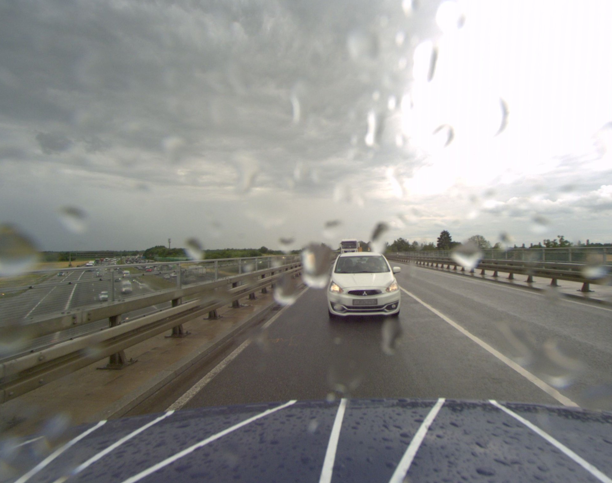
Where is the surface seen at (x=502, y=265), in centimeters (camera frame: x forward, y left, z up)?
(1213, -910, -109)

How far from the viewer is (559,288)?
918 cm

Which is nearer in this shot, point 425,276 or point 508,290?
point 508,290

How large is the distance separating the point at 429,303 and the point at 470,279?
6845mm

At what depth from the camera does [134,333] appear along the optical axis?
394 cm

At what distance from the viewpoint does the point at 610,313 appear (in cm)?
582

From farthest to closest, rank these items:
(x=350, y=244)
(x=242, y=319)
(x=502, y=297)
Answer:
(x=350, y=244), (x=502, y=297), (x=242, y=319)

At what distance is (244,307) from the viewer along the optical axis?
851 centimetres

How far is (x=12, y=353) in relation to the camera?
9.50 ft

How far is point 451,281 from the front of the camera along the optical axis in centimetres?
1315

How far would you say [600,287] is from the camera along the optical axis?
6.80m

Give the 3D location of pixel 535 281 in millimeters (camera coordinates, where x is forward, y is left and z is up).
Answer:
(11058, -9865, -1708)

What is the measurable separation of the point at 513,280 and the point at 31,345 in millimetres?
14310

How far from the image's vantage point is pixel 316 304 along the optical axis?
9106 millimetres

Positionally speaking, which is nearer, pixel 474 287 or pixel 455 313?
pixel 455 313

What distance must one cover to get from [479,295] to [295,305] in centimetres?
620

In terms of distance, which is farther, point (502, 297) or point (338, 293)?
point (502, 297)

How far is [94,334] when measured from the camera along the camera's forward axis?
12.1 ft

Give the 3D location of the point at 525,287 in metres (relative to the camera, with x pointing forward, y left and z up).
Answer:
(9.58, -8.13, -1.69)

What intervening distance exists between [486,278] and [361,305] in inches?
405

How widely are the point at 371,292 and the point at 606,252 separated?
1116 centimetres

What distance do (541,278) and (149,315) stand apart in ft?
37.9

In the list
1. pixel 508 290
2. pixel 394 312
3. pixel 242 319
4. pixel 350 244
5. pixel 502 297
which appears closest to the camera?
pixel 394 312
